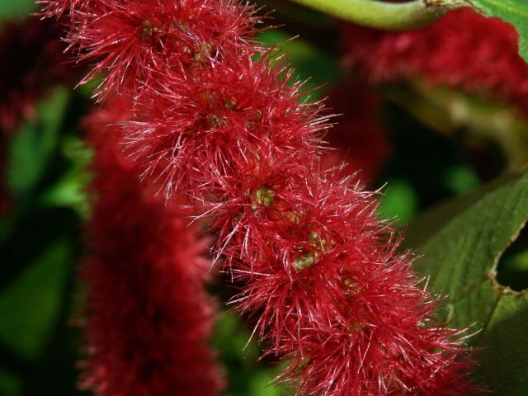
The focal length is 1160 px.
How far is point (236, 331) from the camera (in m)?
0.223
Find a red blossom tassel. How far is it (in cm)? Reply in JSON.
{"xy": [356, 131], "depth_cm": 22.0}
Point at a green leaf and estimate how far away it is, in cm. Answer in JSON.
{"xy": [36, 143], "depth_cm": 24.4}
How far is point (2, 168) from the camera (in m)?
0.218
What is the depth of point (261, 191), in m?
0.140
